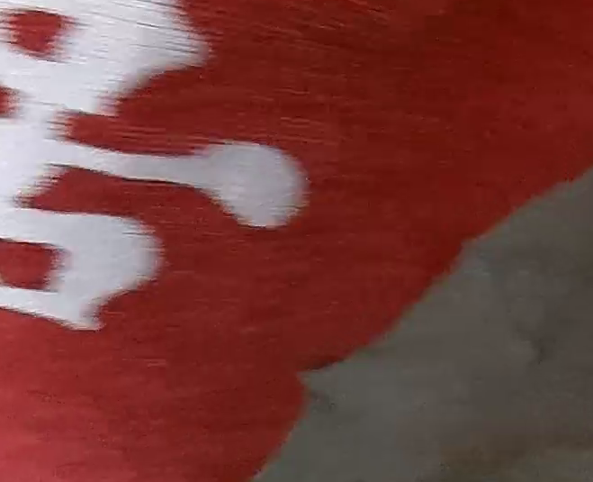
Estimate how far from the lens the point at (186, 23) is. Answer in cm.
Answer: 11.4 cm, roughly.
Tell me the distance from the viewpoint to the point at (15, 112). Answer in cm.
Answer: The camera is 12.6 cm from the point at (15, 112).
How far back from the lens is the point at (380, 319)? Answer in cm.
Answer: Estimated at 18.8 cm.
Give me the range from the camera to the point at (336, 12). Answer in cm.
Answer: Approximately 11.5 cm.
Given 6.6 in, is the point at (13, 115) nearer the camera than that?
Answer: yes
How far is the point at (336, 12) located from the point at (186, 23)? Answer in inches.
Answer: My estimate is 1.3 in.
